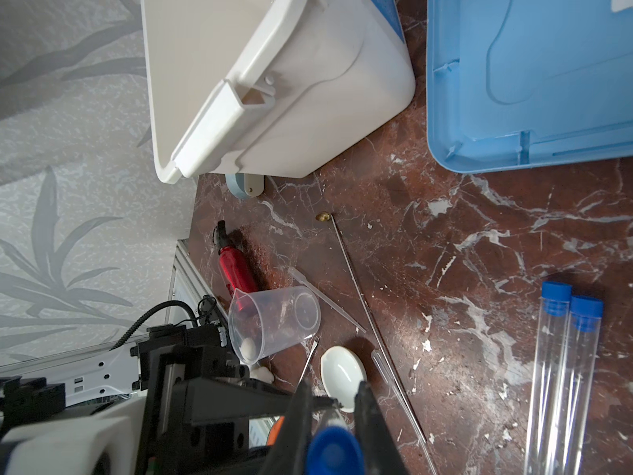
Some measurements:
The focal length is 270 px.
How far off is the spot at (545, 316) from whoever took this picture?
~18.6 cm

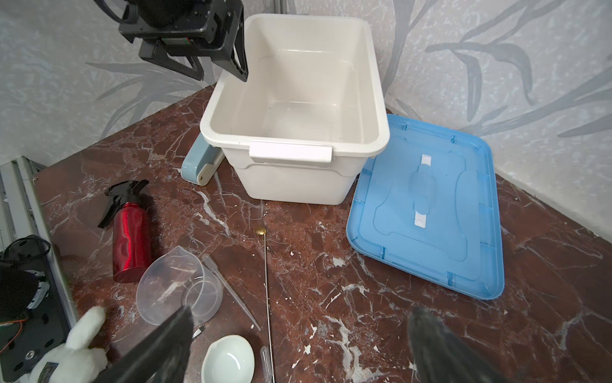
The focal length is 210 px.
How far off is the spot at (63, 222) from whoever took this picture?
~39.3 cm

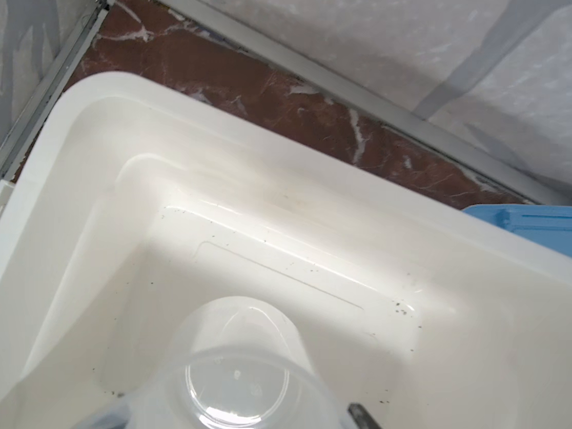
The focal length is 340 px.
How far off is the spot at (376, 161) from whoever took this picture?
~37.7 cm

